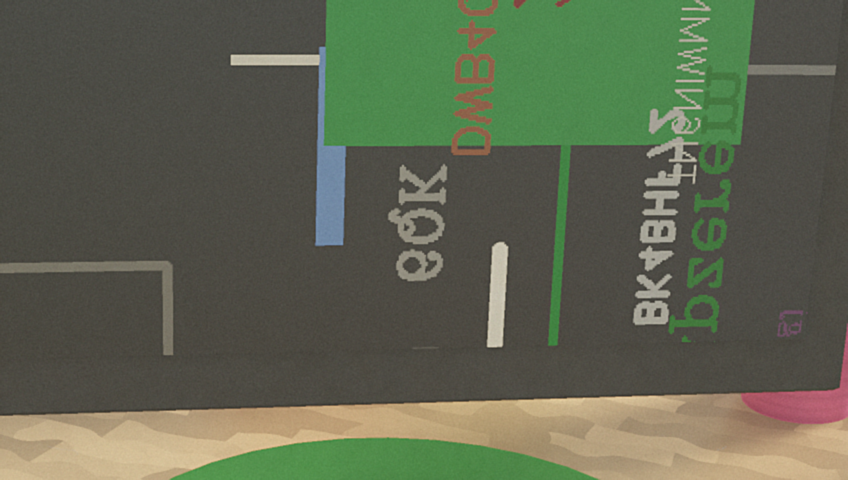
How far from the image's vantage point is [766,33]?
30.9 centimetres

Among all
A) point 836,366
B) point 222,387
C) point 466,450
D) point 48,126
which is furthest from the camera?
point 466,450

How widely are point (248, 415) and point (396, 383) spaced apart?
344 mm

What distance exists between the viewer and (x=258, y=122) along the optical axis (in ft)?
0.98

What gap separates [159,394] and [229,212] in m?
0.04

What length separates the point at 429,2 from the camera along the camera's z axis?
297mm

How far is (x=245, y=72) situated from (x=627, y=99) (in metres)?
0.07

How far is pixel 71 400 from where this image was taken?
0.31 metres

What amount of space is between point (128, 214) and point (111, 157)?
0.01m

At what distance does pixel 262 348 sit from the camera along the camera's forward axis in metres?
0.31

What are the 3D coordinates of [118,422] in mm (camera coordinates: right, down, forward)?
(-119, 71, 644)

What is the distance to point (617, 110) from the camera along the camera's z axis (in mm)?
309

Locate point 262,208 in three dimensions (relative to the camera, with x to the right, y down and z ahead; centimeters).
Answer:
(-3.0, -0.6, 30.4)

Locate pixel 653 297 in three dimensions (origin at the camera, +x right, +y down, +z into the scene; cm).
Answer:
(4.5, 1.1, 32.2)

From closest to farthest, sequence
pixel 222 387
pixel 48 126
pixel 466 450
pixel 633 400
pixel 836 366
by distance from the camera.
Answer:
pixel 48 126, pixel 222 387, pixel 836 366, pixel 466 450, pixel 633 400

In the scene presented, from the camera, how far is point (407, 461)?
0.58m

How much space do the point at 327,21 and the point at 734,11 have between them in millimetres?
76

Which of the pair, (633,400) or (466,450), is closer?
(466,450)

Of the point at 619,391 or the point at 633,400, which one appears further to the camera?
the point at 633,400

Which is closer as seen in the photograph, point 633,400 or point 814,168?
point 814,168

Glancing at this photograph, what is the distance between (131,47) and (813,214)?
0.440ft

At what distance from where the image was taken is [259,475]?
0.57 m

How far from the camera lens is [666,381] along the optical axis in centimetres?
32.9
